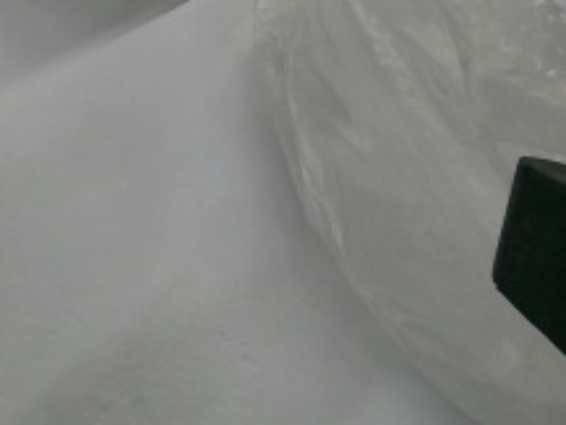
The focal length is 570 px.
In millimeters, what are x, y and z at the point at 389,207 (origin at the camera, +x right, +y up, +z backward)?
(29, 2, -163)

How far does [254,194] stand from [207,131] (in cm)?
2.8

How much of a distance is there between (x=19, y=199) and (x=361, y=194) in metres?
0.099

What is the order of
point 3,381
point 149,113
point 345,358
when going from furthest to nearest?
point 149,113, point 345,358, point 3,381

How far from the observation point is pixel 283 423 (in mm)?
138

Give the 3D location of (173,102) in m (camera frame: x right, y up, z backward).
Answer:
(-0.037, 0.037, -0.188)

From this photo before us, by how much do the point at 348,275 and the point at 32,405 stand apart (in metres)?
0.089

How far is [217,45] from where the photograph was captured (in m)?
0.208

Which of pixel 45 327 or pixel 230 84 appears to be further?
pixel 230 84

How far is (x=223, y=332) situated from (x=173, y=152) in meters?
0.061

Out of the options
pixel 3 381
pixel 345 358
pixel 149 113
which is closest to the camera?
pixel 3 381

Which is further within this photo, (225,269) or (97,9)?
(97,9)

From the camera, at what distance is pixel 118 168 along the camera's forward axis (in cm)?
16.9

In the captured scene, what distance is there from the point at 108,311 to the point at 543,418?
11.1 cm

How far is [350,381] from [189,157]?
8.1 cm

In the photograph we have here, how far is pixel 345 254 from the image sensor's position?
16.6cm

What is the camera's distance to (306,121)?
18.1cm

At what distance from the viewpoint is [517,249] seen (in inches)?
3.99

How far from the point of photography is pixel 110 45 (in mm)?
198

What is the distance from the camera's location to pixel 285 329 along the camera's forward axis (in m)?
0.152

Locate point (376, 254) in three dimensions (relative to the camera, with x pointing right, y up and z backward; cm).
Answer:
(2.5, -1.2, -16.5)

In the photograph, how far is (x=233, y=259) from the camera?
0.525 ft

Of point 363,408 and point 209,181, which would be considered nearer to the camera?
point 363,408
